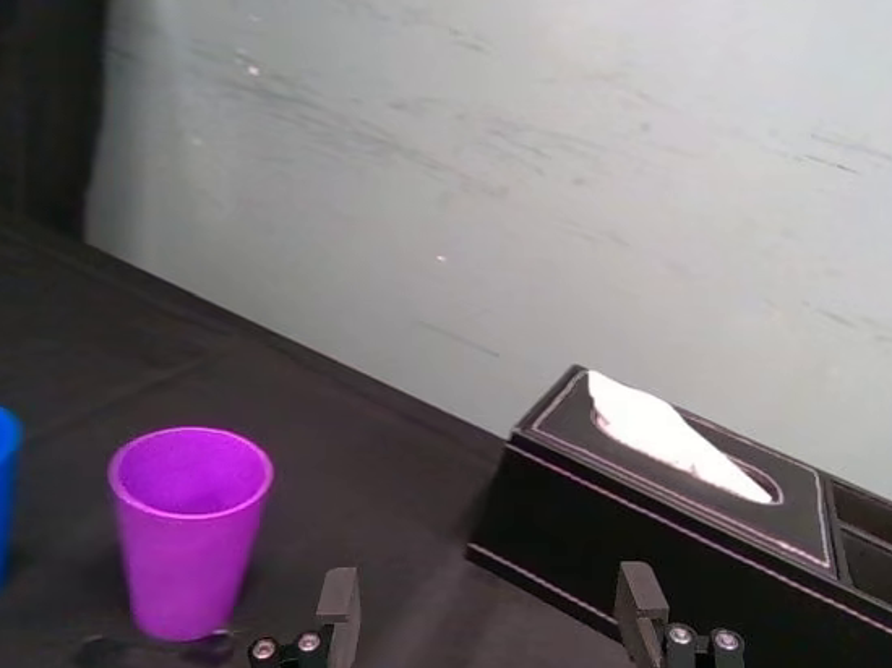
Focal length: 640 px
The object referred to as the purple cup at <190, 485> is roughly 94 mm long.
